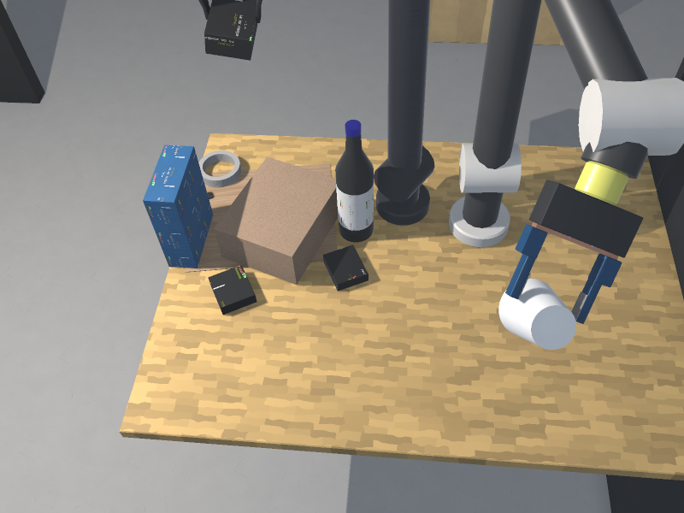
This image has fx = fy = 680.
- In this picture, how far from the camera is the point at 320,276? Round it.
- 1.4 meters
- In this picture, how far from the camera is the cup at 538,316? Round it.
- 0.9 meters
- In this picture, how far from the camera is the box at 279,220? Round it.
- 1.4 meters
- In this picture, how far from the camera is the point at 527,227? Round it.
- 0.9 meters
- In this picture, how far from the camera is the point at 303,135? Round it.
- 2.6 meters
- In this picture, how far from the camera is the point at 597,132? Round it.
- 0.9 meters
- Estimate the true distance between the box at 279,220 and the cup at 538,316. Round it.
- 0.7 meters
